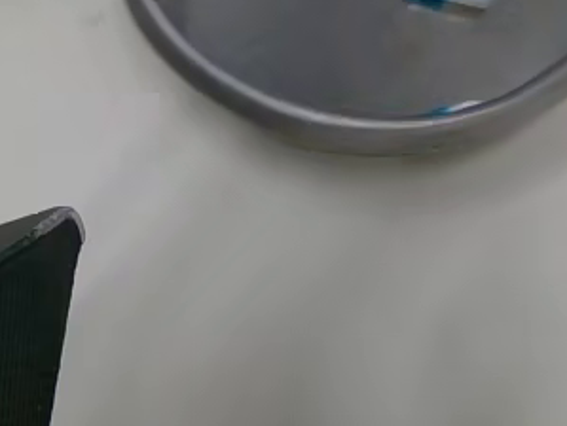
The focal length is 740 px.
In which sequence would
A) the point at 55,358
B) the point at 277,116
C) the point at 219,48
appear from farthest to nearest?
1. the point at 219,48
2. the point at 277,116
3. the point at 55,358

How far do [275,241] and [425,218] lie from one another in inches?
1.36

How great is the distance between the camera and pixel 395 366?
157 mm

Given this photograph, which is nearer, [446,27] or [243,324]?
[243,324]

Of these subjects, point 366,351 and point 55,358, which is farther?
point 366,351

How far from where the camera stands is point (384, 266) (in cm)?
16.6

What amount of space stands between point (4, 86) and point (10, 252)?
116 mm

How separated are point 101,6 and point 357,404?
0.119 m

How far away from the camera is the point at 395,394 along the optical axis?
0.155 meters

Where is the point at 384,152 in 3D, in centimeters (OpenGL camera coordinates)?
(2.1, 1.3, -15.8)

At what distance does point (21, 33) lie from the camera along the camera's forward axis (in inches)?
7.38

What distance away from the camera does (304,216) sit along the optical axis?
17.1cm

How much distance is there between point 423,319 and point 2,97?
0.372 ft

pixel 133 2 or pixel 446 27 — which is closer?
pixel 133 2

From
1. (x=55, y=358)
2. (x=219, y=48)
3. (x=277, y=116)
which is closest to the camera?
(x=55, y=358)

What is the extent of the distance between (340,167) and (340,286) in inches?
1.15

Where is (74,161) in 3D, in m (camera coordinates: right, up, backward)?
(-0.049, 0.012, -0.175)

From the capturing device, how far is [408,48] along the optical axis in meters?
0.187

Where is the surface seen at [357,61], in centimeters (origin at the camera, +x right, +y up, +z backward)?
(1.8, 3.8, -18.4)

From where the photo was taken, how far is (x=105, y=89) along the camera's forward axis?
0.600 feet

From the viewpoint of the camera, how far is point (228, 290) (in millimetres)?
164

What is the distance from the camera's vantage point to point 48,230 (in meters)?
0.090
